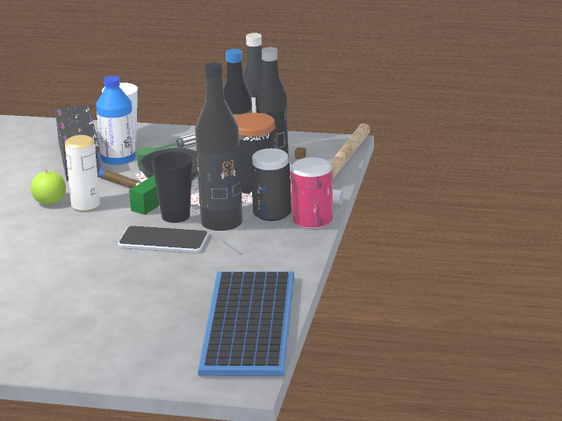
How far does the bottle at 218,158 lie from the point of view of this shot? (in feet)

8.7

What's the distance from my viewpoint to the cup at 173,185? (in feet)

8.8

Compute the depth of the screwdriver at 182,142 in camera coordinates. (in feet)

9.9

Which lies at the greater depth: pixel 260,147 or pixel 282,336?

pixel 260,147

how far between the screwdriver at 182,142 and the bottle at 218,158
(in feet)

1.3

From where the camera stands, is the can at 312,193 or pixel 397,299 closer?

can at 312,193

Please give distance of the can at 312,193 from the cup at 173,185. (in feet)

0.8

Distance, pixel 283,296 to pixel 397,299? (in feet)

5.5

